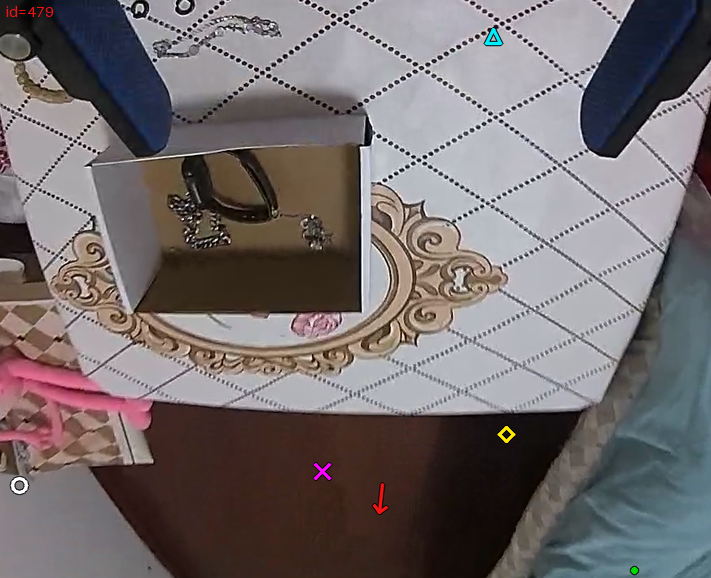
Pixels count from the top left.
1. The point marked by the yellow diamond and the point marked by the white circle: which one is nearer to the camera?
point marked by the white circle
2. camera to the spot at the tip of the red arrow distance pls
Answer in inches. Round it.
57
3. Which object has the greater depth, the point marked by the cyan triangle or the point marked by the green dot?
point marked by the green dot
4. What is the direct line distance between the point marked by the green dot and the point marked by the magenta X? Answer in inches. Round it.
38
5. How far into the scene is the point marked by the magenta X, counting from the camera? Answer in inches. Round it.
53
